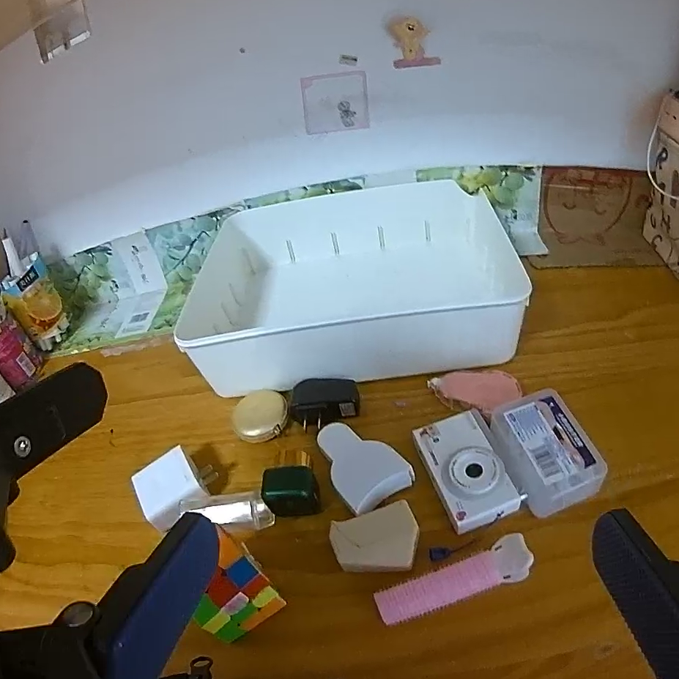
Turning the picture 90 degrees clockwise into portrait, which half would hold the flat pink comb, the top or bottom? bottom
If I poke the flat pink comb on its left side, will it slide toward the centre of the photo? no
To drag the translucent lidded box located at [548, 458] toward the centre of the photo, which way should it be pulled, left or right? left
